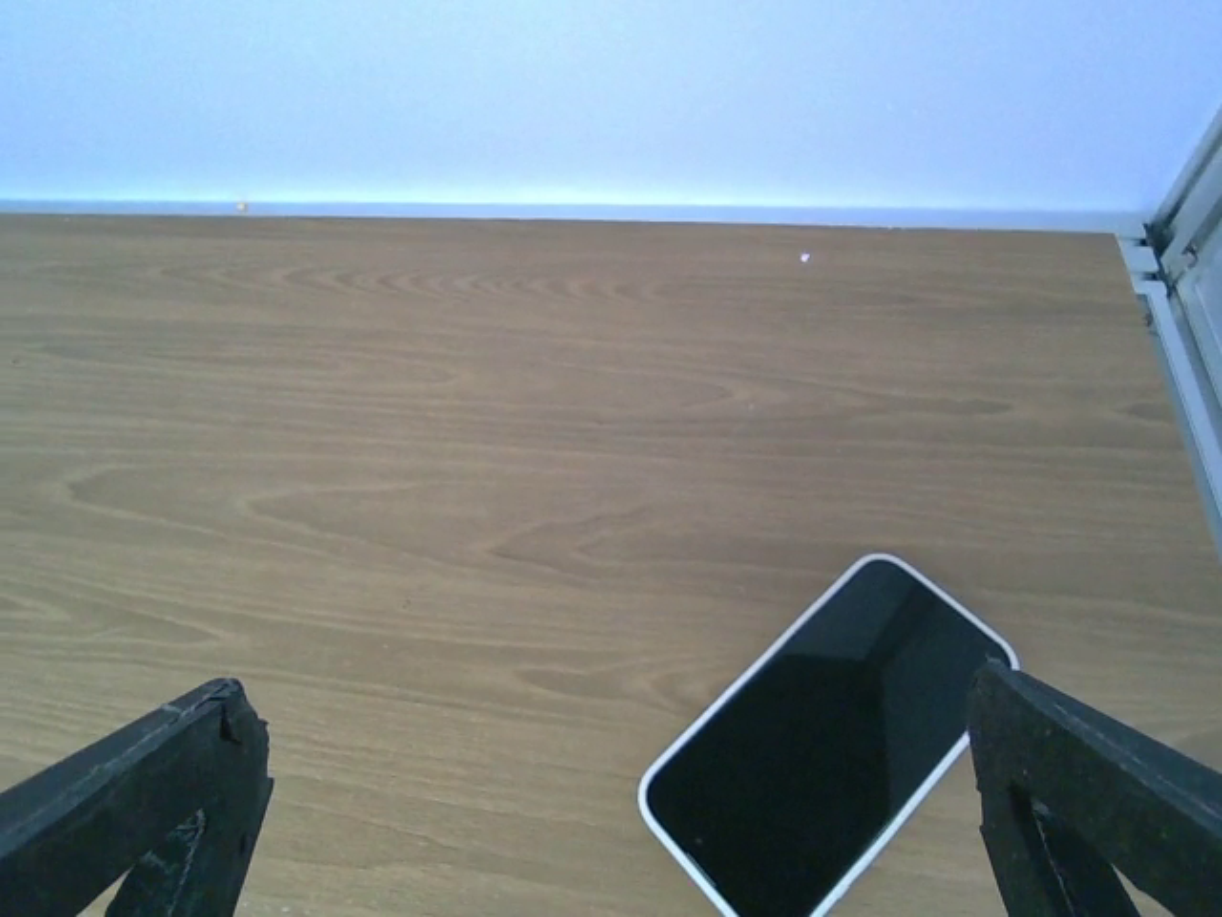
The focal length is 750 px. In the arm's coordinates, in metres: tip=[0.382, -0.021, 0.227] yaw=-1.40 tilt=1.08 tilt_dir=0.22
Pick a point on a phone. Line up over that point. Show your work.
Phone: pixel (783, 791)
Spot straight below the gripper: (673, 895)
Gap right in the image ~ 0.043 m
Gap up in the image ~ 0.031 m
Image right, in the arm's axes = (cos(yaw), sin(yaw)) = (cos(-1.40), sin(-1.40)) = (0.170, -0.985)
Image up, in the arm's axes = (-sin(yaw), cos(yaw)) = (0.985, 0.170)
Move = gap right * image right + gap up * image up = 0.043 * (0.170, -0.985) + 0.031 * (0.985, 0.170) = (0.038, -0.037) m
Target = tip + move = (0.382, -0.021) + (0.038, -0.037) = (0.420, -0.058) m
Distance to move = sqrt(0.038**2 + (-0.037)**2) = 0.053 m
Lined up before the move (within 0.02 m)? 0.053 >= 0.02, so no
